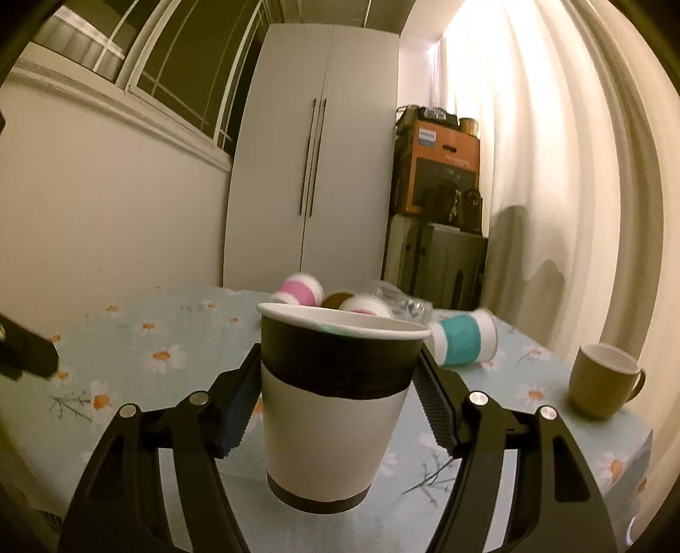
farther item, the surface at <369, 227> vs the surface at <258, 448> = the surface at <369, 227>
depth reading for the surface at <285, 76> = 1.3 metres
the surface at <233, 288> camera distance = 1.6 metres
the surface at <300, 123> camera depth = 1.4 metres
the surface at <352, 491> camera depth = 0.1 metres
Euclidean the surface at <204, 408>–the surface at <369, 227> = 1.6 metres
